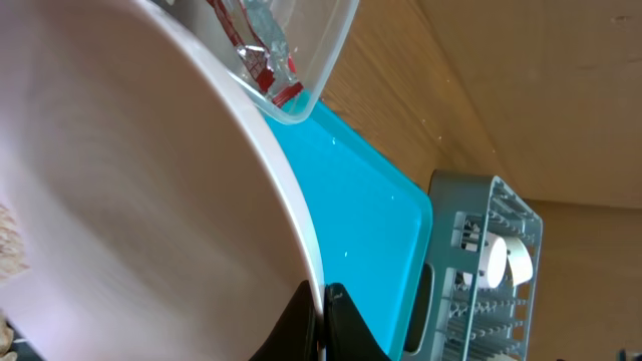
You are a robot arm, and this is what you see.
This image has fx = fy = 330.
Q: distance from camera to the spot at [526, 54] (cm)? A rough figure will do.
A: About 54 centimeters.
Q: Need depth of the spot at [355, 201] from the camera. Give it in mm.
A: I'd estimate 430 millimeters.
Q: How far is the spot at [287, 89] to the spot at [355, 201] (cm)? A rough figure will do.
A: ~24 centimeters
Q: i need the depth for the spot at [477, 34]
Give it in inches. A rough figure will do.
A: 21 inches or so.
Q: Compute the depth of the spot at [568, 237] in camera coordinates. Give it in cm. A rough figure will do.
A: 101 centimeters.
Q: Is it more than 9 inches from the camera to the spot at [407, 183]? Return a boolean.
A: True
